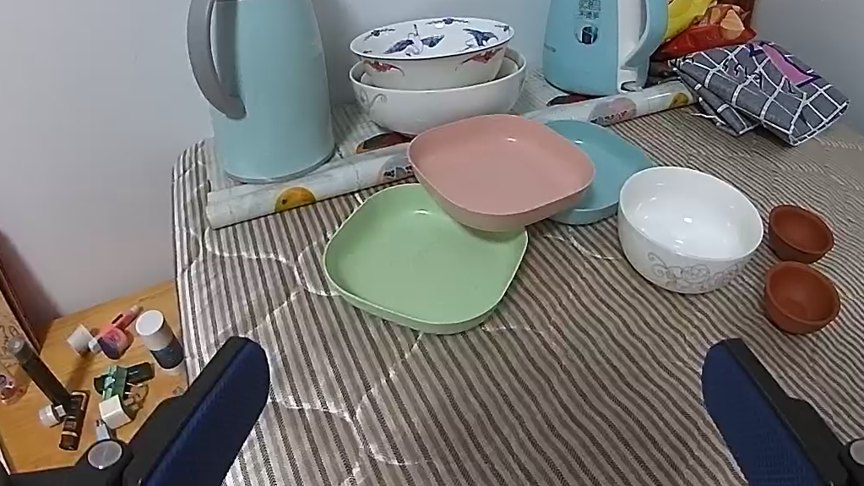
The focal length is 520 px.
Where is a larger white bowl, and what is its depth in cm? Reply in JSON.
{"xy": [440, 98], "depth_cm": 48.7}
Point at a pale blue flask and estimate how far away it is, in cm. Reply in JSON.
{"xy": [263, 60], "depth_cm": 42.8}
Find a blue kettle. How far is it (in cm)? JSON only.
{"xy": [604, 18], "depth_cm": 60.8}
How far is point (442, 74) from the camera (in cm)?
49.5
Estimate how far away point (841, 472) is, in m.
0.060
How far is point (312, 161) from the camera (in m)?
0.504
